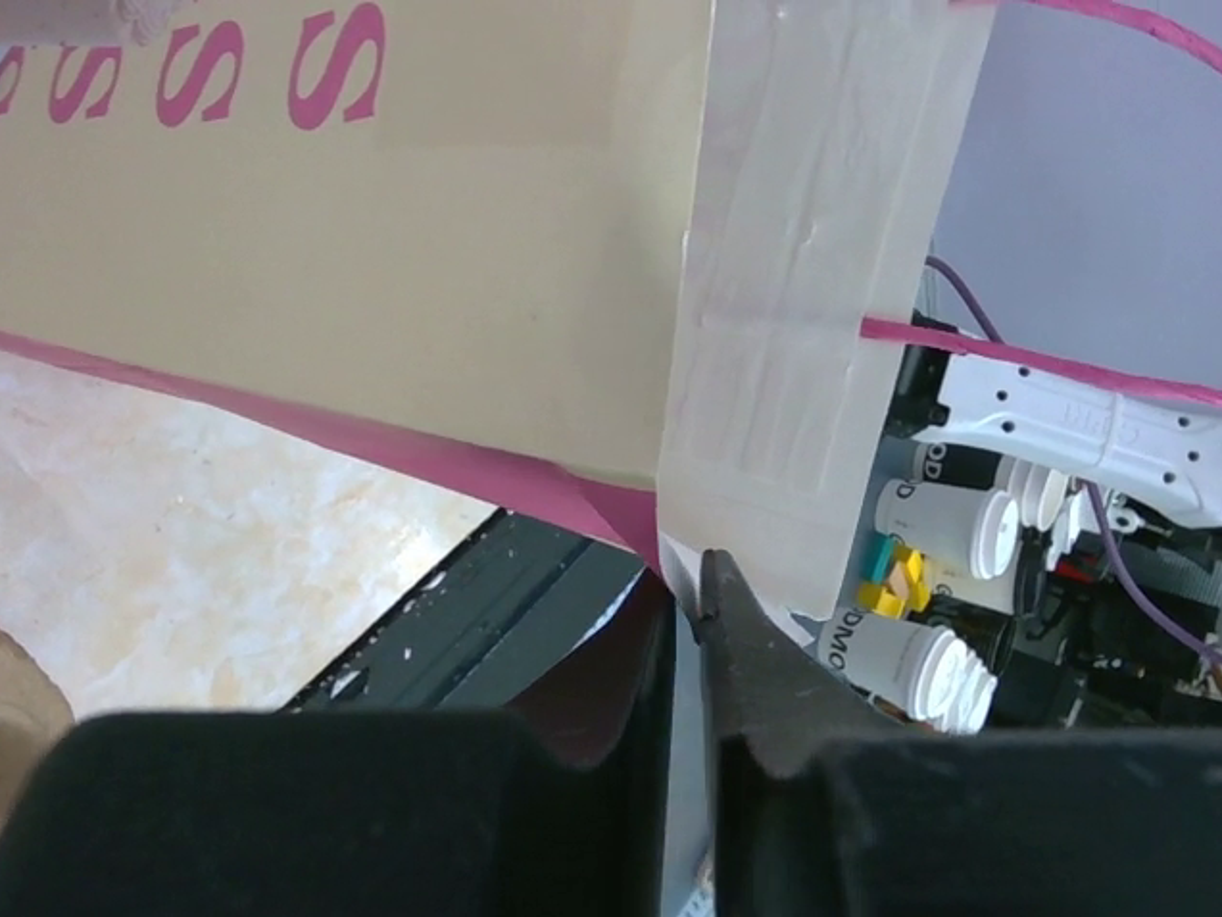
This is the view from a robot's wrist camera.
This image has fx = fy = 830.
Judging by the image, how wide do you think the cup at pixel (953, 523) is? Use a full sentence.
The true width of the cup at pixel (953, 523) is 7.8 centimeters.

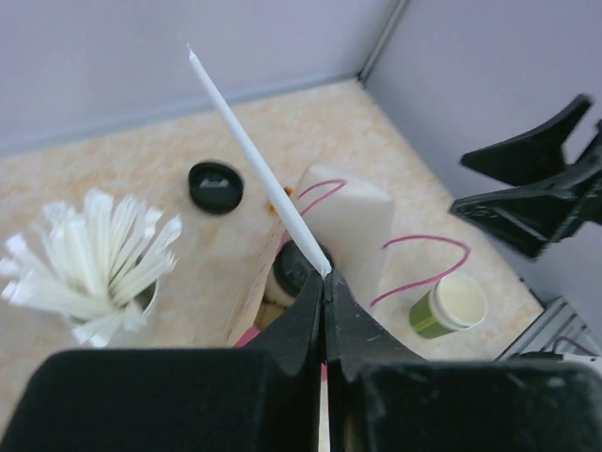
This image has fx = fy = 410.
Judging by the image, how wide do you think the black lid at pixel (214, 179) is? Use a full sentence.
The true width of the black lid at pixel (214, 179) is 9.0 centimeters.

